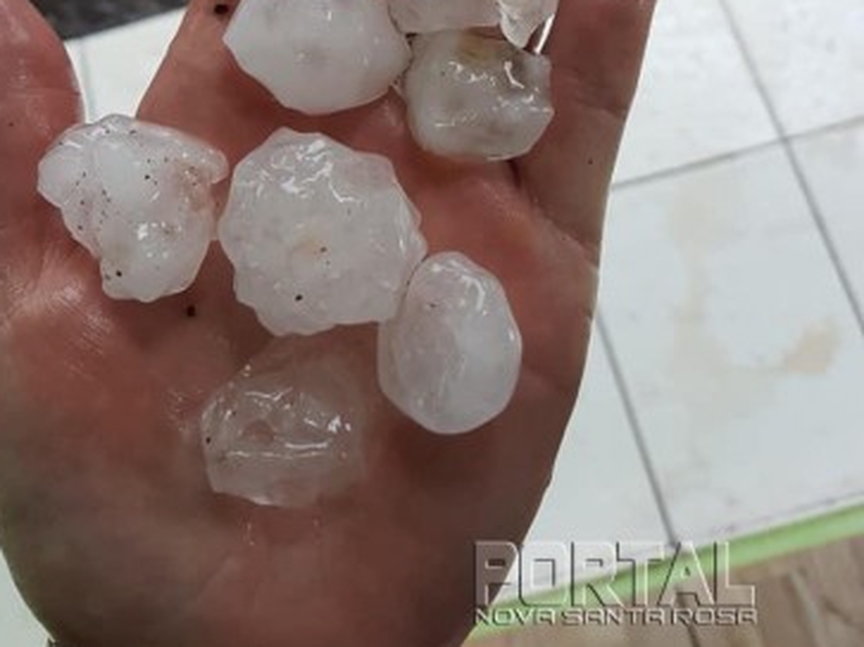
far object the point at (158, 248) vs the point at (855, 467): The point at (855, 467).
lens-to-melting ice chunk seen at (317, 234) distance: 36.1 centimetres.
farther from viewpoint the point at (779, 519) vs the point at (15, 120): The point at (779, 519).
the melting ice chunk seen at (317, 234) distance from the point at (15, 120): 5.5 centimetres.
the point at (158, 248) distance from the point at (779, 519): 18.8 centimetres.
